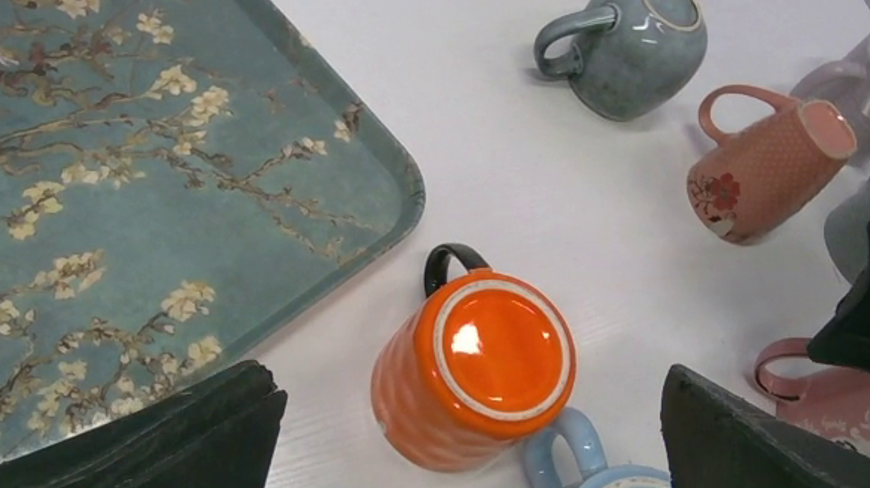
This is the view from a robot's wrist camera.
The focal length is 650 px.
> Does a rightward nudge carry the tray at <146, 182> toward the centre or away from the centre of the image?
Toward the centre.
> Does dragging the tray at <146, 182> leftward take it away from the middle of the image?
Yes.
